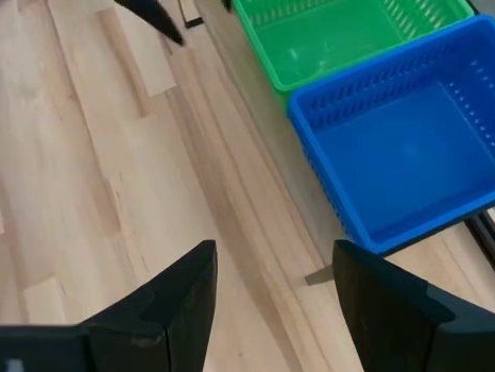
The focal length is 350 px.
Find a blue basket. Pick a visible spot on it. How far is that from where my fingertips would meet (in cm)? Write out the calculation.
Where the fingertips would meet: at (280, 253), depth: about 10.9 cm
Blue basket: at (439, 129), depth: about 27.2 cm
Ahead = object depth - fingertip depth = 27.2 - 10.9 = 16.3 cm
Right of the fingertips: about 14.2 cm
Down from the fingertips: about -7.0 cm
Total distance = sqrt(ahead^2 + right^2 + down^2) = sqrt(16.3^2 + 14.2^2 + (-7.0)^2) = 22.7 cm
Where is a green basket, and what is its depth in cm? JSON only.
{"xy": [314, 36], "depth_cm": 31.6}
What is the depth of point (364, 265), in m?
0.086
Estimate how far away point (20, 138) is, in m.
0.472
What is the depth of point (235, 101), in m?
0.473
